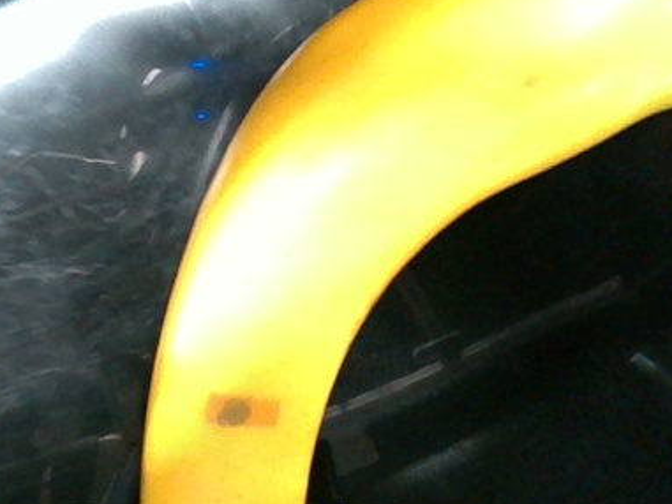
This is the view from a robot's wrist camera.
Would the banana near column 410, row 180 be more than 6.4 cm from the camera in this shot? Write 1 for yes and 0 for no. 1
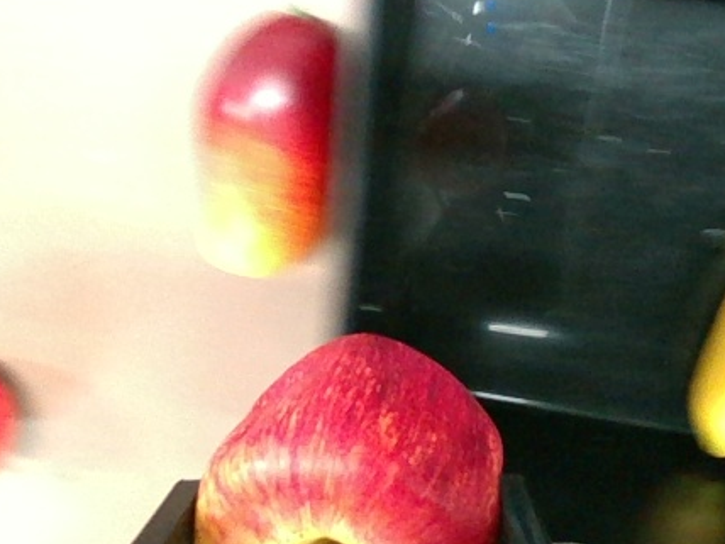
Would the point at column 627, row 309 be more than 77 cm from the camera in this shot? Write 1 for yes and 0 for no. 0
